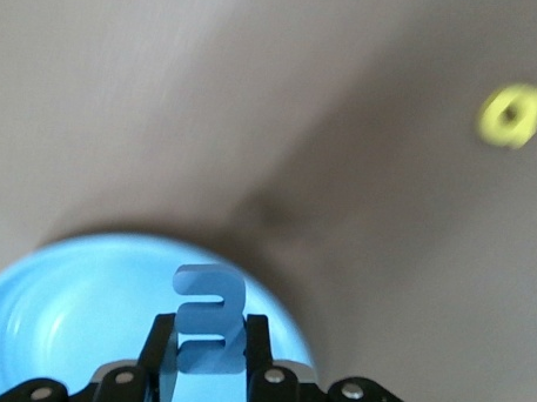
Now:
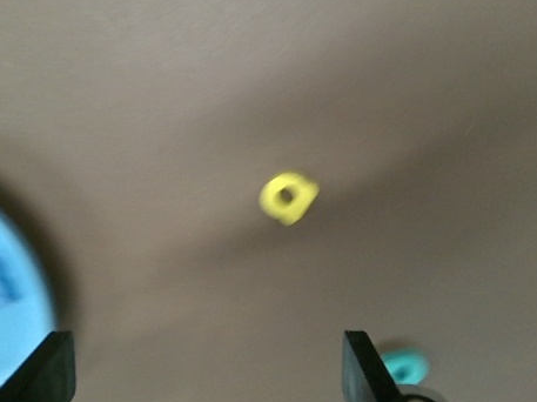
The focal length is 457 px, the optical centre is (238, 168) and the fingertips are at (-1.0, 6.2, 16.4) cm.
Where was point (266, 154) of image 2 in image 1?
[470, 81]
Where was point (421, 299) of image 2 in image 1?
out of view
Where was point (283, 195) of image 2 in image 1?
[508, 114]
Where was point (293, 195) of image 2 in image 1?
[519, 109]
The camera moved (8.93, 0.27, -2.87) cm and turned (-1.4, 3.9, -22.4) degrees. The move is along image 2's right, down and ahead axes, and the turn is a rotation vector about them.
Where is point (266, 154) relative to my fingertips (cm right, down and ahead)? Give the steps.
In image 1: (470, 81)
Lens distortion: small
Without the rotation = (470, 81) rotated by (1.4, -3.9, 22.4) degrees = (450, 159)
Parallax in x = 450 - 266 = 184 px
Pixels from centre = 450 - 238 = 212 px
Depth = (focal length * move right - pixels from centre * move ahead) / parallax = (457 * 8.93 - 212 * (-2.87)) / 184 = (4081.01 - (-608.44)) / 184 = 4689.45 / 184 = 25.5 cm
Right of the camera = (x - centre x) * depth / focal length = (266 - 238) * 25.5 / 457 = 1.6 cm
Down from the camera = (y - centre y) * depth / focal length = (154 - 168) * 25.5 / 457 = -0.8 cm
Offset = (right, down, depth) - fingertips = (1.6, -0.8, 25.5) - (-1.0, 6.2, 16.4) = (2.6, -7.0, 9.1) cm
Would closing now pinch that exact spot? no
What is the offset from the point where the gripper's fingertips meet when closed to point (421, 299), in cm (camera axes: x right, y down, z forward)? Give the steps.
In image 1: out of view, so can't triangulate
Estimated depth ≈ 26.2 cm
Right of the camera = (x - centre x) * depth / focal length = (421 - 238) * 26.2 / 457 = 10.5 cm
Down from the camera = (y - centre y) * depth / focal length = (299 - 168) * 26.2 / 457 = 7.5 cm
Offset = (right, down, depth) - fingertips = (10.5, 7.5, 26.2) - (-1.0, 6.2, 16.4) = (11.5, 1.3, 9.8) cm
Would closing now pinch that exact spot? no
